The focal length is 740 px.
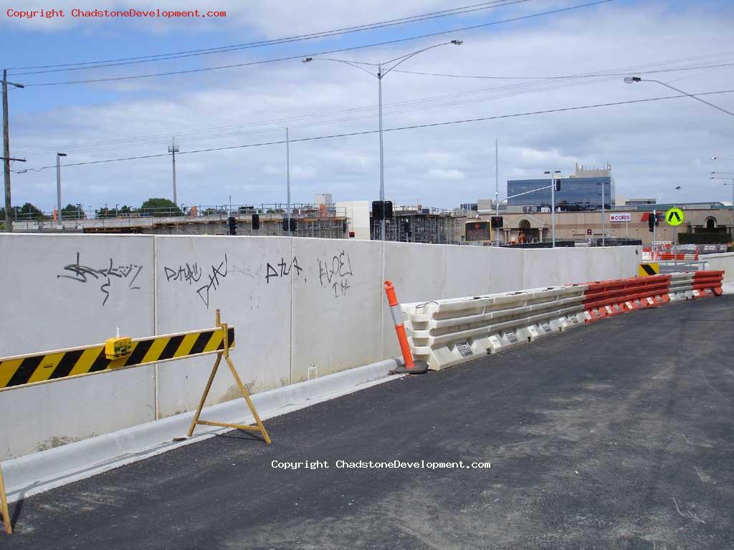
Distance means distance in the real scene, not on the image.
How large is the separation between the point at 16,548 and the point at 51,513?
591mm

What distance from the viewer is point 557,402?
8867mm

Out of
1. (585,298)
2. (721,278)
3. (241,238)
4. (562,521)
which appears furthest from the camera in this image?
(721,278)

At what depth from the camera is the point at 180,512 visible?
17.5 ft

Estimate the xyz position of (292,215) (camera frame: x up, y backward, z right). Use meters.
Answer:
(5.34, -66.06, -6.62)

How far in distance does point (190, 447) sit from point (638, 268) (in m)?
21.1

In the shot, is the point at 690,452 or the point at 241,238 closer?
the point at 690,452

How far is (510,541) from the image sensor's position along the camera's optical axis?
4809 millimetres

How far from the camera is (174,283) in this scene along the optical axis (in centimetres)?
776

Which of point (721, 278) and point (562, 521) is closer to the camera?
point (562, 521)

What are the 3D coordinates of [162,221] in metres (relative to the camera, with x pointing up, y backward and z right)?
(4.70, -65.06, -18.00)

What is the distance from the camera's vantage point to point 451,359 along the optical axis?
11516mm

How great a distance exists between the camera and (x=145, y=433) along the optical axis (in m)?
7.00

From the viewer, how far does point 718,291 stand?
27.1m

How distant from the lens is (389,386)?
32.7 feet

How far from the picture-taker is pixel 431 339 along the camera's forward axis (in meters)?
11.1

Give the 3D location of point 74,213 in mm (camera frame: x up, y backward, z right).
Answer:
(5500, -65625, -25910)

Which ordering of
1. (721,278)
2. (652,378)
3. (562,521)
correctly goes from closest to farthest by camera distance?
(562,521), (652,378), (721,278)

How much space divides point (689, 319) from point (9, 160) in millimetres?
32559

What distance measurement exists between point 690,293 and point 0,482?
24711 mm

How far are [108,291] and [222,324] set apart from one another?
1.11 metres

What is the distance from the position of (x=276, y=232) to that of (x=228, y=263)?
5855 centimetres

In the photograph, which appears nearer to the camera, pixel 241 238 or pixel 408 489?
pixel 408 489
